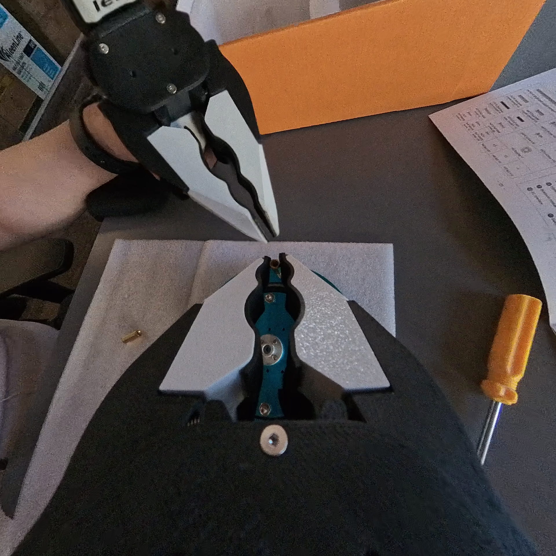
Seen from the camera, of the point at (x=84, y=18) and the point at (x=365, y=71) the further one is the point at (x=365, y=71).
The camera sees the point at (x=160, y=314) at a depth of 21.5cm.
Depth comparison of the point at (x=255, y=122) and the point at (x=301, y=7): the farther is the point at (x=301, y=7).
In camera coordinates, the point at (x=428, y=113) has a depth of 22.7cm.
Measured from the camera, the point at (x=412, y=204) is 20.0cm away.
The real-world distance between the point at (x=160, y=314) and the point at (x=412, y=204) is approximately 24.5cm.
